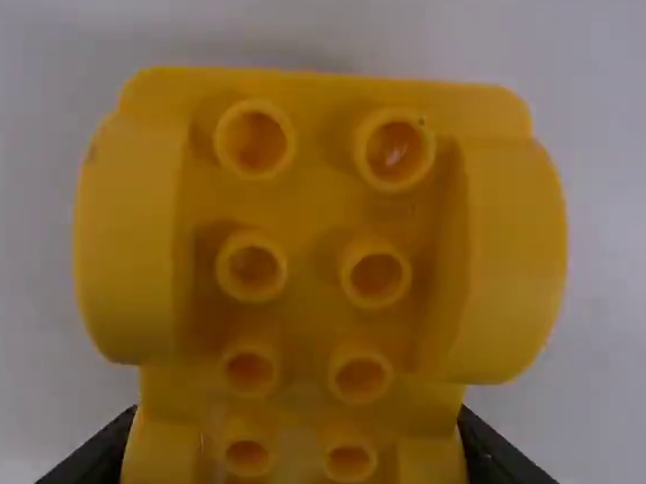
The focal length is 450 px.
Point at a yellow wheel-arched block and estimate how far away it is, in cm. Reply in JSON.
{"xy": [308, 214], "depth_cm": 6.2}
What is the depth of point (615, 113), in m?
0.088
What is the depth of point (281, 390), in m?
0.072
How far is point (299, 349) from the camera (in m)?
0.069
